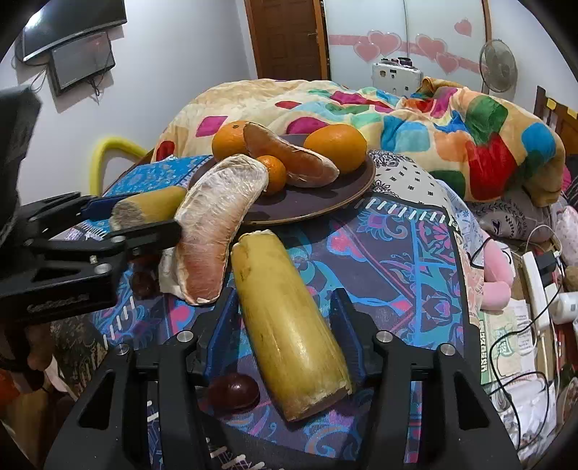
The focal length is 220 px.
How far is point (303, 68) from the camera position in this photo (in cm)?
198.8

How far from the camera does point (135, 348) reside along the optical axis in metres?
0.11

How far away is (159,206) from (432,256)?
20.3 cm

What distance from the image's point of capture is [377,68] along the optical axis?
3.716 feet

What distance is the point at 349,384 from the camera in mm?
75

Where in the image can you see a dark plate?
(318, 202)

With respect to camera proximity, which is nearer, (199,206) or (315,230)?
(199,206)

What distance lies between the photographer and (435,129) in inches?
15.55

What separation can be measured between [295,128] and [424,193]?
305mm

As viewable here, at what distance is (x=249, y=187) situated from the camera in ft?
0.50

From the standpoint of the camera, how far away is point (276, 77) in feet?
7.14

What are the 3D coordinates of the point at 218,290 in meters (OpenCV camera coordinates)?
(-0.042, 0.033, 0.140)

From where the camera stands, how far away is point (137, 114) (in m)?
1.07

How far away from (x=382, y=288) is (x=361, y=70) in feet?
6.71

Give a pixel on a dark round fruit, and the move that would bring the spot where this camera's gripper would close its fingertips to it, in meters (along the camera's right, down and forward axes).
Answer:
[233,392], offset (-0.024, 0.035, -0.044)

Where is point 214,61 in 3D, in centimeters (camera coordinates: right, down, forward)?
(-66.5, -173.4, 158.1)

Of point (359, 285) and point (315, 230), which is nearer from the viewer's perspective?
point (359, 285)

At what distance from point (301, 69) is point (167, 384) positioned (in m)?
2.80

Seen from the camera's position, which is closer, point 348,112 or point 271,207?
point 271,207
